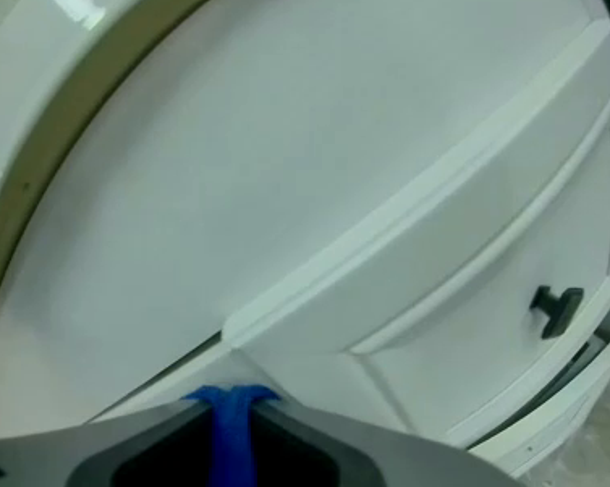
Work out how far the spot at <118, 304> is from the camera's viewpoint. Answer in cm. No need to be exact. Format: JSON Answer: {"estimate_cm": 8}
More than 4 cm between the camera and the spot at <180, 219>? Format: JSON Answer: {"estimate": true}
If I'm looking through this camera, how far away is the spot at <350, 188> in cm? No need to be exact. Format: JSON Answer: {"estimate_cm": 9}
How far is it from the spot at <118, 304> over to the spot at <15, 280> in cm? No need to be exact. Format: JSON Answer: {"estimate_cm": 6}
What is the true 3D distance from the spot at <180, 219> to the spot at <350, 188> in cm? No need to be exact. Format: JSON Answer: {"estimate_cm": 6}
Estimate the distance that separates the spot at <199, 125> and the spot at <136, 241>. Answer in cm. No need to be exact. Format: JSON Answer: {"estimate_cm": 5}
